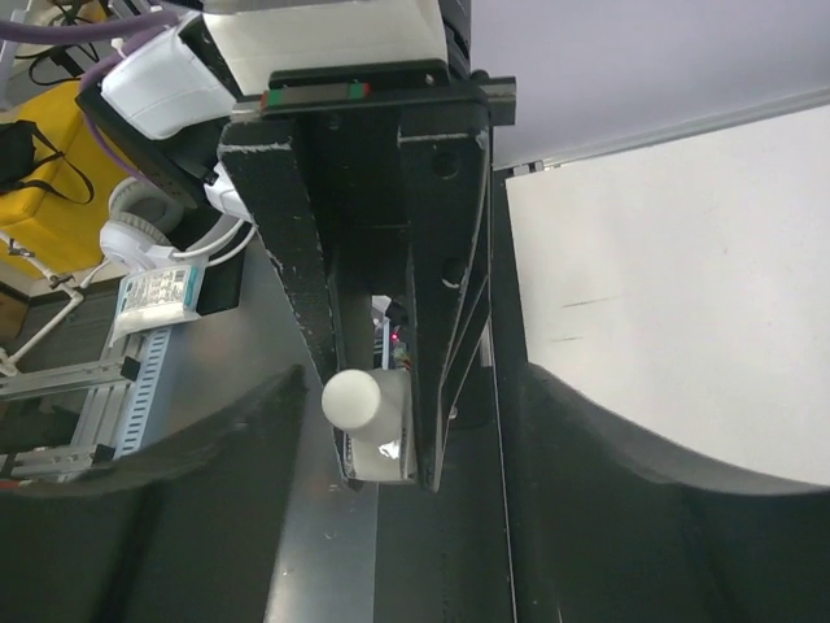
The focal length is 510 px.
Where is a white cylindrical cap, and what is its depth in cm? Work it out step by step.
Pixel: (365, 403)
Opposite edges: (321, 403), (403, 409)
Span in the image = sqrt((403 - 321)^2 + (409 - 403)^2) = 82 px
Physical span ≈ 2.6 cm
Distance = focal length * physical span / span in the image = 510 * 2.6 / 82 = 16.2 cm
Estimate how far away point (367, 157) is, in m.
0.143
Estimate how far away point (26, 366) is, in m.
2.055
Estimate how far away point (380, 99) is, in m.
0.128
